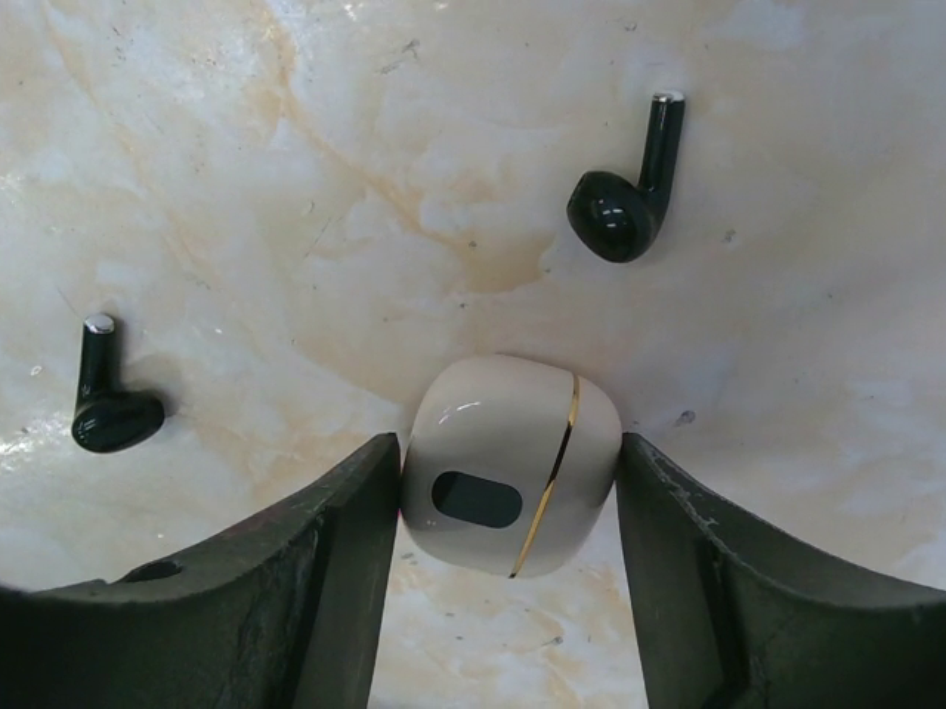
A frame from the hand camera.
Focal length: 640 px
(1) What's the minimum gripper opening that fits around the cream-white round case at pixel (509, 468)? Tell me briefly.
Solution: Maybe 43 millimetres.
